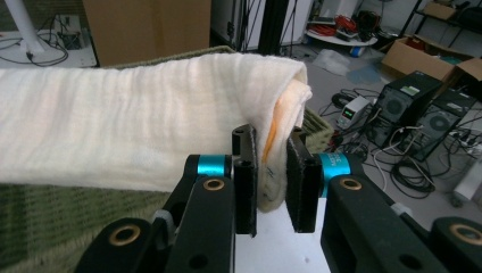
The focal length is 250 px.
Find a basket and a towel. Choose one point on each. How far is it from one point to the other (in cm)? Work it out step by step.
Basket: at (68, 226), depth ~ 28.6 cm
Towel: at (124, 131), depth ~ 16.2 cm
Gap in the image plane ~ 16.5 cm
Depth gap = 28.6 - 16.2 = 12.4 cm
Distance = sqrt(gap in the image plane**2 + depth gap**2) = sqrt(16.5**2 + 12.4**2) = 20.6 cm
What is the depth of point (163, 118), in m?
0.156
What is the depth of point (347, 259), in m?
0.060
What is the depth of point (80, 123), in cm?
16.1
